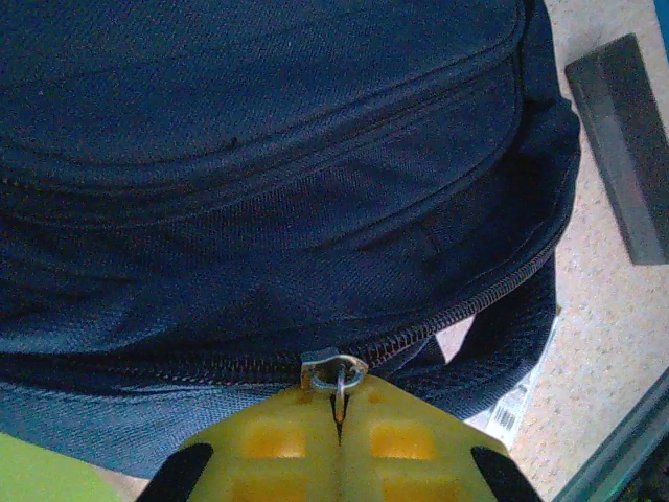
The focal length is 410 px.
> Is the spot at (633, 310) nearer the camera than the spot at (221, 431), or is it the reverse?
spot at (221, 431)
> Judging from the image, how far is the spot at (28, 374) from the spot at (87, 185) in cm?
5.1
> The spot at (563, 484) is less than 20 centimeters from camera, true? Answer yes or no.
no
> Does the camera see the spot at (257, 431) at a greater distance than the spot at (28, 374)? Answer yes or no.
no
